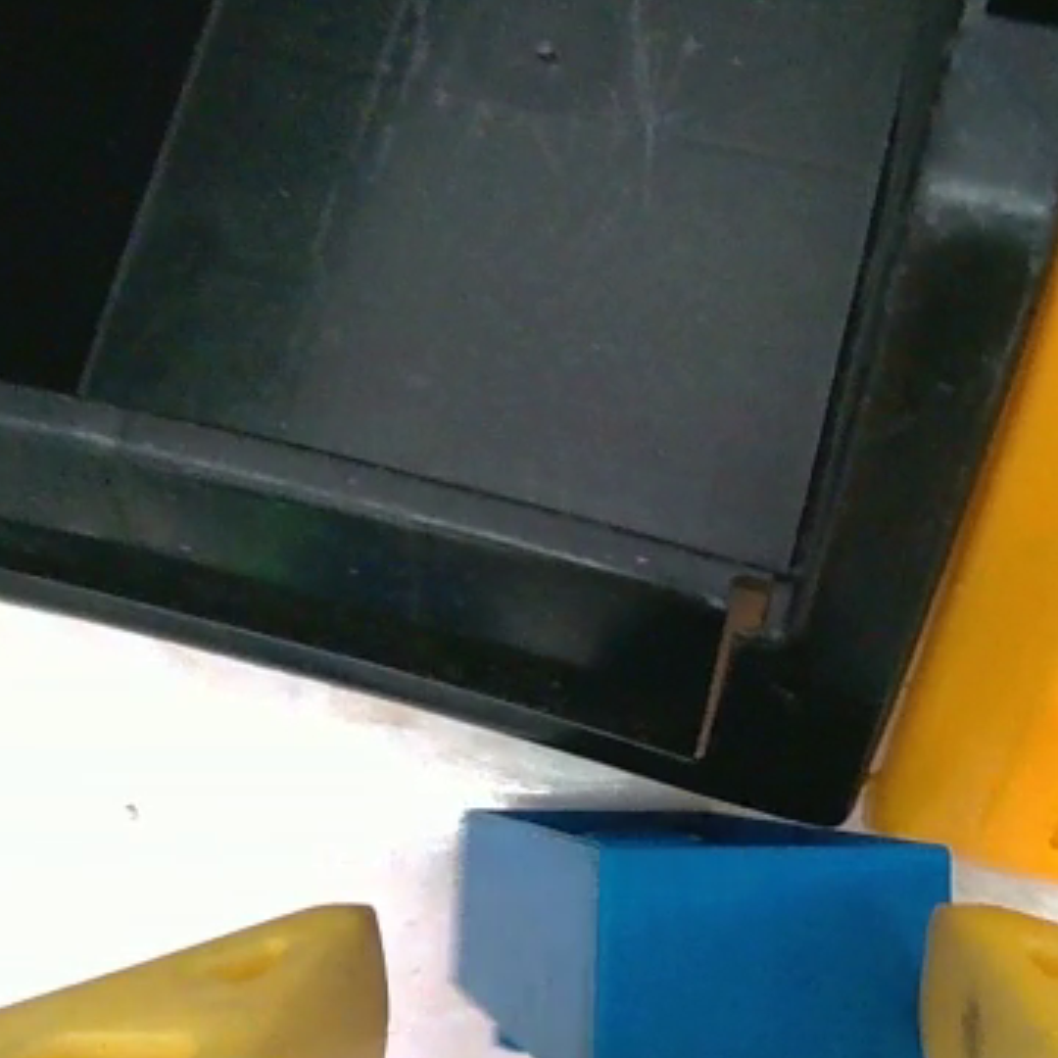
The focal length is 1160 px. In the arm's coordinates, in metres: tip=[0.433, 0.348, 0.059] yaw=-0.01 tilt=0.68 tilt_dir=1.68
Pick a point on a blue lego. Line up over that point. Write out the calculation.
Blue lego: at (692, 956)
Where the gripper would land: (654, 963)
Gap right in the image ≈ 0.003 m
Gap up in the image ≈ 0.001 m
Image right, in the arm's axes = (cos(yaw), sin(yaw)) = (cos(-0.01), sin(-0.01)) = (1.000, -0.010)
Image up, in the arm's axes = (-sin(yaw), cos(yaw)) = (0.010, 1.000)
Move = gap right × image right + gap up × image up = 0.003 × (1.000, -0.010) + 0.001 × (0.010, 1.000) = (0.003, 0.001) m
Goal = tip + move = (0.433, 0.348) + (0.003, 0.001) = (0.436, 0.349) m
Length of the move = √(0.003² + 0.001²) = 0.003 m
Lined up already (within 0.02 m)? 0.003 < 0.02, so yes
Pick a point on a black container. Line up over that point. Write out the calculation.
Black container: at (442, 501)
Where the gripper would land: (654, 963)
Gap right in the image ≈ -0.019 m
Gap up in the image ≈ 0.040 m
Image right, in the arm's axes = (cos(yaw), sin(yaw)) = (cos(-0.01), sin(-0.01)) = (1.000, -0.010)
Image up, in the arm's axes = (-sin(yaw), cos(yaw)) = (0.010, 1.000)
Move = gap right × image right + gap up × image up = -0.019 × (1.000, -0.010) + 0.040 × (0.010, 1.000) = (-0.019, 0.040) m
Goal = tip + move = (0.433, 0.348) + (-0.019, 0.040) = (0.414, 0.388) m
Length of the move = √((-0.019)² + 0.040²) = 0.044 m
Lined up already (within 0.02 m)? 0.044 ≥ 0.02, so no
